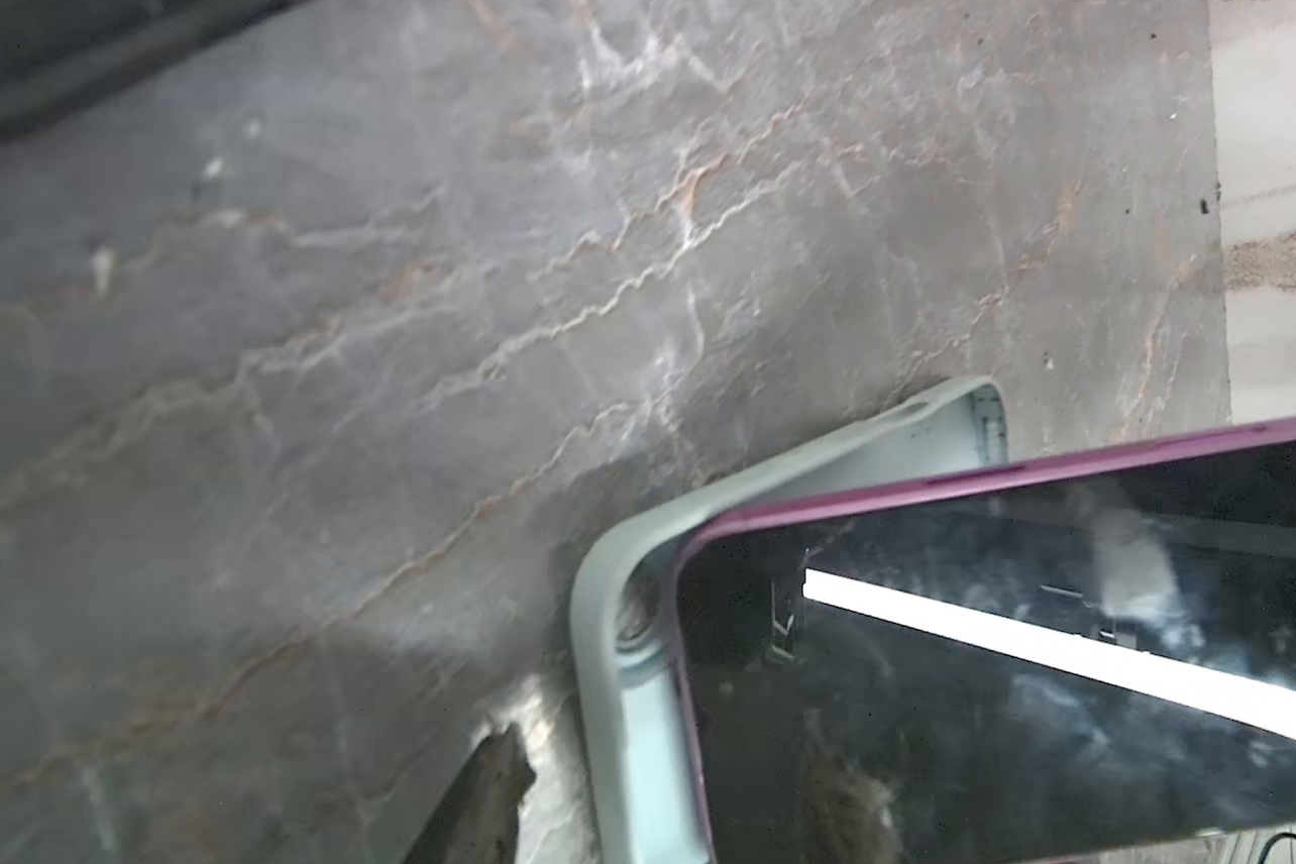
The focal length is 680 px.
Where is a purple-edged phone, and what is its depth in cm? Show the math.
Pixel: (1058, 639)
Opposite edges: (1084, 454), (1145, 842)
Size in the image = √((1145 - 1084)² + (842 - 454)²) = 393 px
Physical size ≈ 6.8 cm
Distance = focal length × physical size / size in the image = 680 × 6.8 / 393 = 11.8 cm
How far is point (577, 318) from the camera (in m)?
0.115
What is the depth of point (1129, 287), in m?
0.300
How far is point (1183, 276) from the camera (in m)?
0.358
